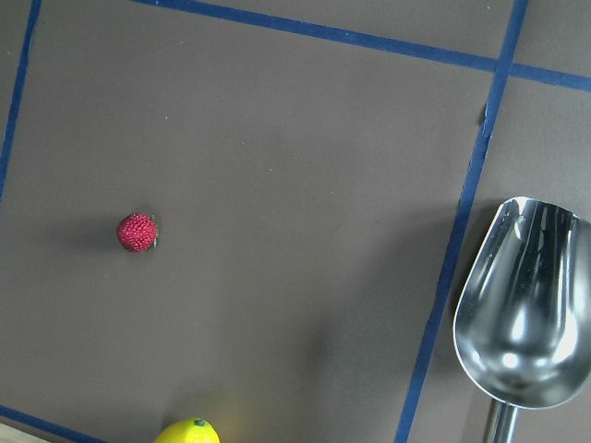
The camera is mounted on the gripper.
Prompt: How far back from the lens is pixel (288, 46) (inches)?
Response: 13.6

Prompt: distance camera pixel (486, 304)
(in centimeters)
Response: 30.6

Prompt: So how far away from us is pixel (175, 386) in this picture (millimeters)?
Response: 374

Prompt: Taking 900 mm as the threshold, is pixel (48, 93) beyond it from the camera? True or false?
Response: false

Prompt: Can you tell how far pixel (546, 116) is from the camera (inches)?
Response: 12.6

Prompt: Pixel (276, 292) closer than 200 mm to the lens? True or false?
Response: false

